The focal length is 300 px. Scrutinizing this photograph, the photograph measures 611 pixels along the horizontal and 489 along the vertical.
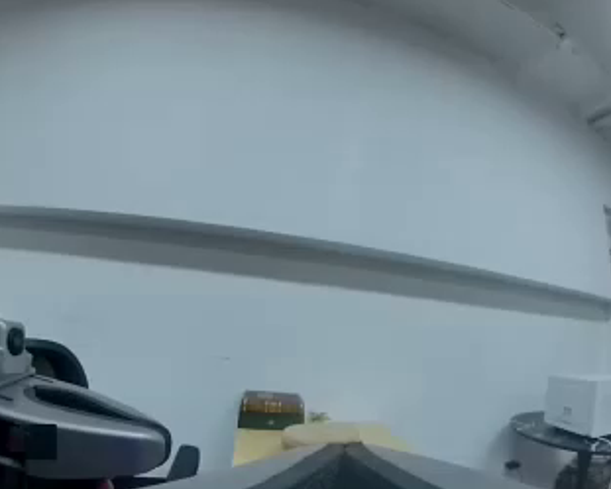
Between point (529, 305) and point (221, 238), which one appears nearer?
point (221, 238)

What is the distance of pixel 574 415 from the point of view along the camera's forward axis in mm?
814

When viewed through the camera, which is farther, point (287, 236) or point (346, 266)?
point (346, 266)

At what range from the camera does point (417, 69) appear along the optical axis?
5.113ft

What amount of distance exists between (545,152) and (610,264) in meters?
1.012

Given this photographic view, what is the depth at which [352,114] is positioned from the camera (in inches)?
53.82

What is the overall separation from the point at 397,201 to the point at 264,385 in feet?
3.213

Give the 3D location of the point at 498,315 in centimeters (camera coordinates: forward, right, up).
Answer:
(140.9, 107.5, -37.3)

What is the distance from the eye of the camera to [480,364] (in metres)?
1.312

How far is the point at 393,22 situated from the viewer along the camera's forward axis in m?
1.644

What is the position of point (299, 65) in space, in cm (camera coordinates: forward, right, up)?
(139.1, -4.9, 87.1)

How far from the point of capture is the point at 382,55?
152.7cm

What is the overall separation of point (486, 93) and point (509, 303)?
53.71 inches

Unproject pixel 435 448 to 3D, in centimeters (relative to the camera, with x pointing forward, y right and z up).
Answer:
(115.4, 62.1, -100.6)

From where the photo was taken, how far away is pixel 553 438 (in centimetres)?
79.7

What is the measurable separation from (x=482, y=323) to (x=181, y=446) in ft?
5.012

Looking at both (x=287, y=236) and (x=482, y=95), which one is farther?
(x=482, y=95)

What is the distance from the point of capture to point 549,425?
954mm

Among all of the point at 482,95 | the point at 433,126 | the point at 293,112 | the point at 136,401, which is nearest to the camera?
the point at 136,401

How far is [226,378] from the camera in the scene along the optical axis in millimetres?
1114

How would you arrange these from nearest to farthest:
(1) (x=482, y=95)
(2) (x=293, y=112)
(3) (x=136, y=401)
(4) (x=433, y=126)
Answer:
(3) (x=136, y=401) < (2) (x=293, y=112) < (4) (x=433, y=126) < (1) (x=482, y=95)

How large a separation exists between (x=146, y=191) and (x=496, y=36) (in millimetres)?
2307

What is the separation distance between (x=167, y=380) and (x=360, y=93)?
1.546 metres
